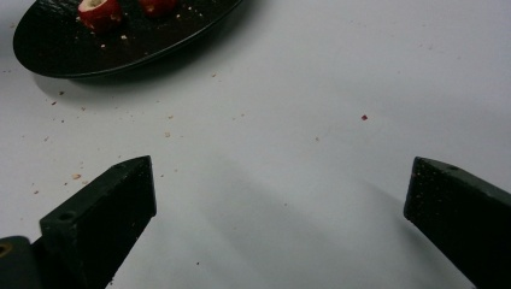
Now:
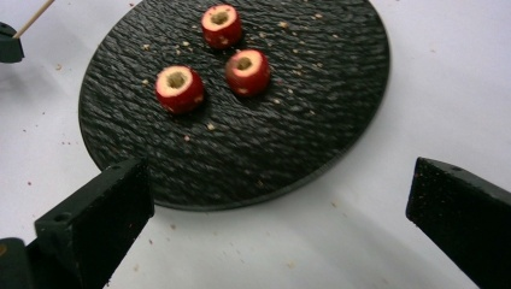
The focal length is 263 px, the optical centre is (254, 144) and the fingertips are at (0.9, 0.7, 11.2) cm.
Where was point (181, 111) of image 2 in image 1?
[101, 29]
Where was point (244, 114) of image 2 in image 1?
[151, 27]
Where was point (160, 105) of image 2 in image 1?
[83, 23]
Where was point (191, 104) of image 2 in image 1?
[108, 21]
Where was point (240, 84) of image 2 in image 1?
[148, 2]
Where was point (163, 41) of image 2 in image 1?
out of view
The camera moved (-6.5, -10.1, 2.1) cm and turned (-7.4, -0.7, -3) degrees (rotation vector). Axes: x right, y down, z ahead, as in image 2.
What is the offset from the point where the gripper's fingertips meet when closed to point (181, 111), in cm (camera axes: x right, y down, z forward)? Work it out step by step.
Same point in image 1: (101, 29)
Lens distortion: small
With the camera's turn undone = (101, 29) rotated by (7.4, 0.7, 3) degrees = (102, -22)
Parallax in y = -22 − 111 = -133 px
Pixels from centre = -22 − 144 = -166 px
Depth = (focal length × move down − pixels from centre × move ahead) / parallax = (263 × (-10.1) − (-166) × 2.1) / (-133) = (-2656.3 − (-348.6)) / (-133) = -2307.7 / (-133) = 17.4 cm
Right of the camera = (x − centre x) × depth / focal length = (181 − 254) × 17.4 / 263 = -4.8 cm
Down from the camera = (y − centre y) × depth / focal length = (111 − 144) × 17.4 / 263 = -2.2 cm
Offset = (right, down, depth) − fingertips = (-4.8, -2.2, 17.4) − (0.9, 0.7, 11.2) = (-5.7, -2.9, 6.2) cm
Would closing now pinch that exact spot? no
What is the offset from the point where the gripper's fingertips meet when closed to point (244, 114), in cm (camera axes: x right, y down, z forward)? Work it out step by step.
Same point in image 1: (151, 27)
Lens distortion: small
With the camera's turn undone = (151, 27) rotated by (7.4, 0.7, 3) degrees = (155, -21)
Parallax in y = -21 − 114 = -135 px
Pixels from centre = -21 − 144 = -165 px
Depth = (focal length × move down − pixels from centre × move ahead) / parallax = (263 × (-10.1) − (-165) × 2.1) / (-135) = (-2656.3 − (-346.5)) / (-135) = -2309.8 / (-135) = 17.1 cm
Right of the camera = (x − centre x) × depth / focal length = (244 − 254) × 17.1 / 263 = -0.7 cm
Down from the camera = (y − centre y) × depth / focal length = (114 − 144) × 17.1 / 263 = -2.0 cm
Offset = (right, down, depth) − fingertips = (-0.7, -2.0, 17.1) − (0.9, 0.7, 11.2) = (-1.6, -2.7, 5.9) cm
Would closing now pinch that exact spot? no
